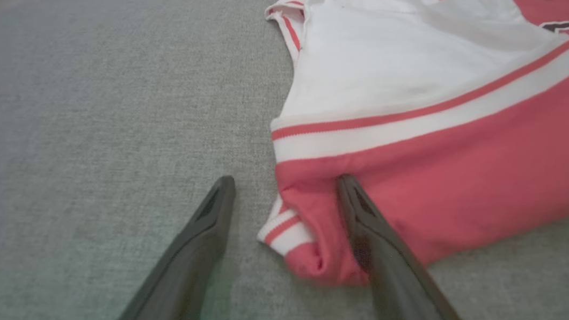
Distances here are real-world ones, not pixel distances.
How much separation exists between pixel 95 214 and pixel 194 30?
127 mm

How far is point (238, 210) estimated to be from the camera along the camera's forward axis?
3.74 inches

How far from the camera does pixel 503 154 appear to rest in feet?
0.316

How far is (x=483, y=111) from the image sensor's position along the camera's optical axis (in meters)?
0.103

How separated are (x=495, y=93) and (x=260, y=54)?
115 millimetres

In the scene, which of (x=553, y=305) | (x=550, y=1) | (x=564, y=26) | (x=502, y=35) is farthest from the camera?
(x=550, y=1)

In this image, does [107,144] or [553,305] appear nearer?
[553,305]

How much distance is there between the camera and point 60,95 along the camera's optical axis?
13.6 cm

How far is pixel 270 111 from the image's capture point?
122mm

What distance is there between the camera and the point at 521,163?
94 mm

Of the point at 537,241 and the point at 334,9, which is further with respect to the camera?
the point at 334,9

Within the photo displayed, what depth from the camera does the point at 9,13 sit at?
0.691ft

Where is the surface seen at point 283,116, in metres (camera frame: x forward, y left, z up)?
(0.108, 0.000, 0.018)

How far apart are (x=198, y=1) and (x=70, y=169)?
160 millimetres

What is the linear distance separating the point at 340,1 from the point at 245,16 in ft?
0.214

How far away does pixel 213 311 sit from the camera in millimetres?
78

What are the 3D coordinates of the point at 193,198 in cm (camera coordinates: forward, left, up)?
(9.8, 3.4, -1.5)

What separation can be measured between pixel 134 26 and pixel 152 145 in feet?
0.387

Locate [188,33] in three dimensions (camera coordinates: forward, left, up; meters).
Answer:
(0.167, 0.061, 0.081)

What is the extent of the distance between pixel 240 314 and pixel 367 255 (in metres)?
0.042

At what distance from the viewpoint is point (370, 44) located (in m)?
0.133

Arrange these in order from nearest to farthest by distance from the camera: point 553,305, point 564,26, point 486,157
point 553,305 → point 486,157 → point 564,26

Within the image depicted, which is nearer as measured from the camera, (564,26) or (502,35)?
(502,35)
